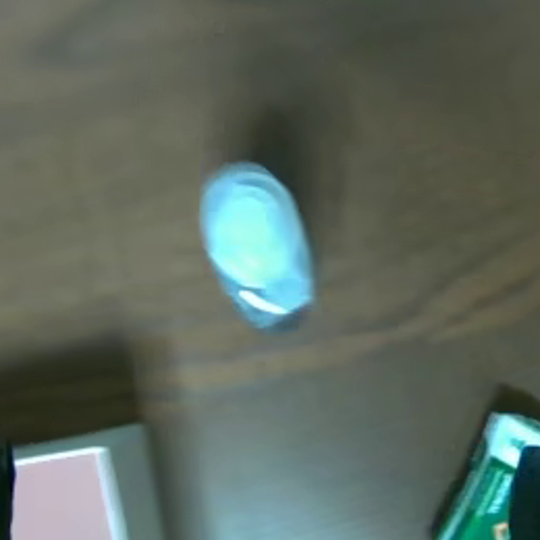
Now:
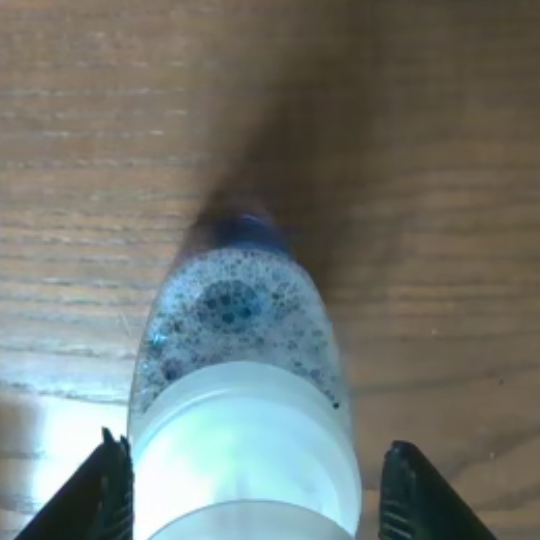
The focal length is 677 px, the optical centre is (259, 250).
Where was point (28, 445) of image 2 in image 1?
[169, 359]
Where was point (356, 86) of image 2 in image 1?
[296, 117]
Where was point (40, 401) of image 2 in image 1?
[171, 331]
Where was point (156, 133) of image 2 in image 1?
[200, 169]
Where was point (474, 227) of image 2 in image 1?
[383, 169]
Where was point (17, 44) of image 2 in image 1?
[120, 146]
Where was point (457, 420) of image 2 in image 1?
[412, 279]
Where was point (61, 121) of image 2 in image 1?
[150, 177]
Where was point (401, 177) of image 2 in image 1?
[335, 155]
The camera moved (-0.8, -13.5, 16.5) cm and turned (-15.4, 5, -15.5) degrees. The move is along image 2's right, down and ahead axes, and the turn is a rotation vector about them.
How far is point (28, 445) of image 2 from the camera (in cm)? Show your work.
Match in image 1: (169, 359)
Lens distortion: small
Without the rotation = (169, 359) rotated by (15.4, -5, 15.5) degrees = (107, 142)
Parallax in y = 142 - 445 = -303 px
Pixels from centre = 142 - 250 = -108 px
Depth = (focal length × move down - pixels from centre × move ahead) / parallax = (677 × (-13.5) - (-108) × 16.5) / (-303) = (-9139.5 - (-1782)) / (-303) = -7357.5 / (-303) = 24.3 cm
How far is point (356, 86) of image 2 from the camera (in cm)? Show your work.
Match in image 1: (296, 117)
Lens distortion: small
Without the rotation = (296, 117) rotated by (15.4, -5, 15.5) degrees = (301, -76)
Parallax in y = -76 - 86 = -162 px
Pixels from centre = -76 - 250 = -326 px
Depth = (focal length × move down - pixels from centre × move ahead) / parallax = (677 × (-13.5) - (-326) × 16.5) / (-162) = (-9139.5 - (-5379)) / (-162) = -3760.5 / (-162) = 23.2 cm
